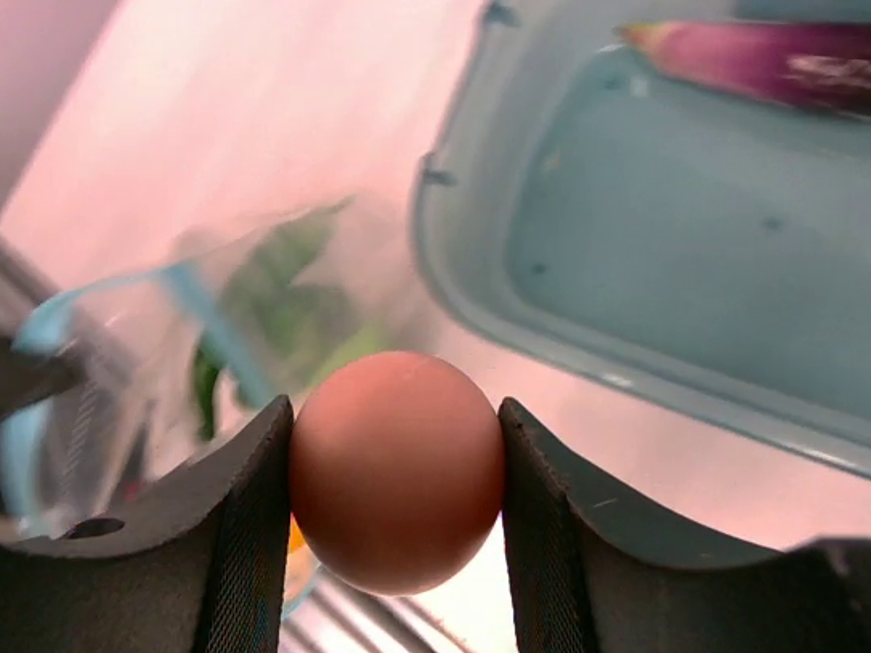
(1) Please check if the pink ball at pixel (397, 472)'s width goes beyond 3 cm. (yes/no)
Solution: yes
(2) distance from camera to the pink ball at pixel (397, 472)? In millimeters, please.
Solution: approximately 119 mm
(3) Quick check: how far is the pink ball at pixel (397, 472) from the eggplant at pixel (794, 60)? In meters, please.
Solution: approximately 0.355 m
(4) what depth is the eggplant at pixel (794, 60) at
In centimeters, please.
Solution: approximately 33.4 cm
